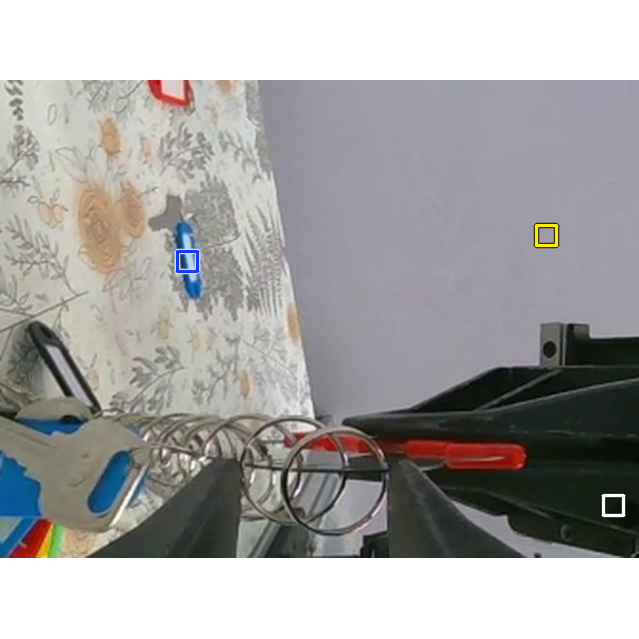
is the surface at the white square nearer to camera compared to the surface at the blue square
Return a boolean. True
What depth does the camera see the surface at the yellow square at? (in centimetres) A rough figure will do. 75 cm
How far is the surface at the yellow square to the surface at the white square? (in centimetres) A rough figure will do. 58 cm
